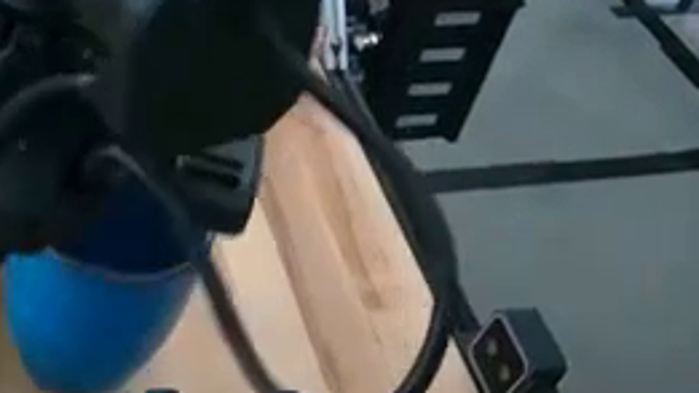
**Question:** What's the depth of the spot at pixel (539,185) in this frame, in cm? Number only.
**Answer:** 215.4

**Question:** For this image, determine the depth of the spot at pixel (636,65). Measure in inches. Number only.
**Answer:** 103.2

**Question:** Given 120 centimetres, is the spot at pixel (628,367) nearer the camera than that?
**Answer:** No.

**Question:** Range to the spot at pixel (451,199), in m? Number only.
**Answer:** 2.052

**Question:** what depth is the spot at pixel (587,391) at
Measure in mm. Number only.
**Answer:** 1737

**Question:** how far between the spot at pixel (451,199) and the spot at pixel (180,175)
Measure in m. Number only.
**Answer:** 1.756

